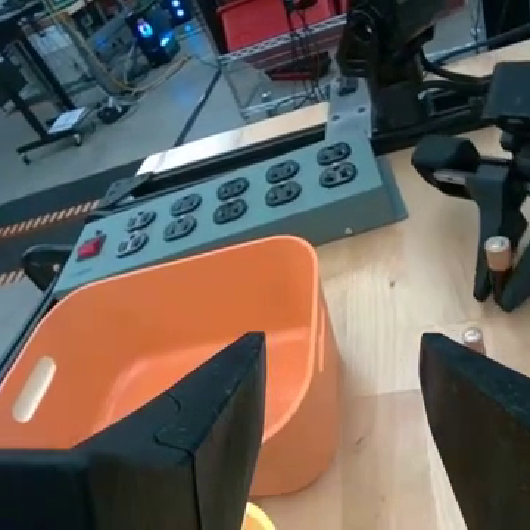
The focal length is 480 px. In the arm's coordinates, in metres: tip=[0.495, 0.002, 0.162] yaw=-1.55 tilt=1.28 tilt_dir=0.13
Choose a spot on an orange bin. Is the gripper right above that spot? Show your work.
Orange bin: at (174, 346)
Going straight down, the gripper lands: below the picture
Offset right in the picture: about -0.172 m
Offset up in the picture: about 0.179 m
Picture right, in the arm's axes = (cos(yaw), sin(yaw)) = (cos(-1.55), sin(-1.55)) = (0.021, -1.000)
Picture up, in the arm's axes = (-sin(yaw), cos(yaw)) = (1.000, 0.021)
Move = offset right * picture right + offset up * picture up = -0.172 * (0.021, -1.000) + 0.179 * (1.000, 0.021) = (0.175, 0.176) m
Target = tip + move = (0.495, 0.002) + (0.175, 0.176) = (0.670, 0.178) m
Length of the move = sqrt(0.175^2 + 0.176^2) = 0.248 m
Lined up (within 0.02 m)? 0.248 >= 0.02, so no
